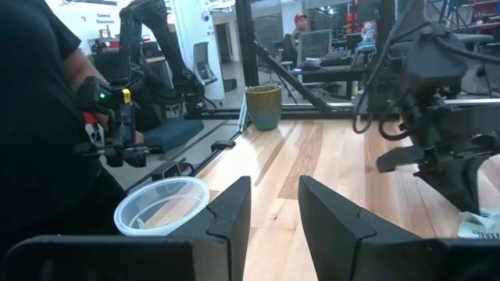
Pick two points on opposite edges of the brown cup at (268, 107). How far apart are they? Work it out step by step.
Physical span: about 9.2 cm
Edges: (247, 109), (281, 106)
Span in pixels = sqrt((281 - 247)^2 + (109 - 106)^2) = 34 px
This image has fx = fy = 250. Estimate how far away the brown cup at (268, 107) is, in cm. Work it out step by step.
Depth = focal length * physical span / span in pixels = 250 * 9.2 / 34 = 67.6 cm
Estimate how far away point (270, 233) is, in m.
0.342
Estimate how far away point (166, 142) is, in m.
1.688
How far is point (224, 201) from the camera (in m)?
0.079
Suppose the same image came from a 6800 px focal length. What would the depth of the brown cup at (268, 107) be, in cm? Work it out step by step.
Depth = focal length * physical span / span in pixels = 6800 * 9.2 / 34 = 1840.0 cm
